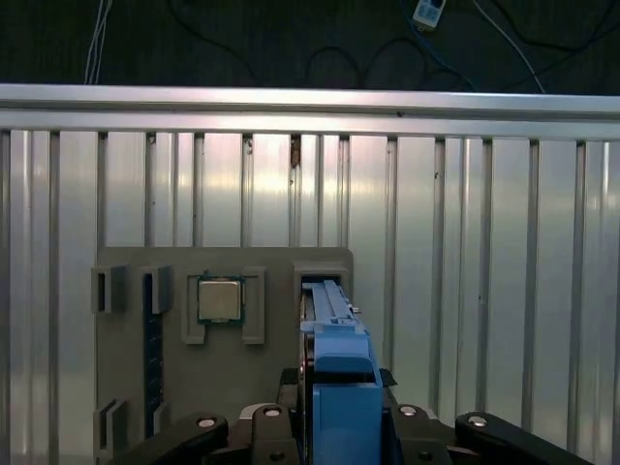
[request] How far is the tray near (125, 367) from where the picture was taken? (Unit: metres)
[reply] 0.31
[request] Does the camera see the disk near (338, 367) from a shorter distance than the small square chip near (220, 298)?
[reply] yes
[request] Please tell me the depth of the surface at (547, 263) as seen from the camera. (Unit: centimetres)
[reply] 32
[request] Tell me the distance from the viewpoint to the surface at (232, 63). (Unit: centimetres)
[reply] 115
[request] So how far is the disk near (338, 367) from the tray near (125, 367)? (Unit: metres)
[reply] 0.26
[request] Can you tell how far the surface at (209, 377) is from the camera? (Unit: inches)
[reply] 12
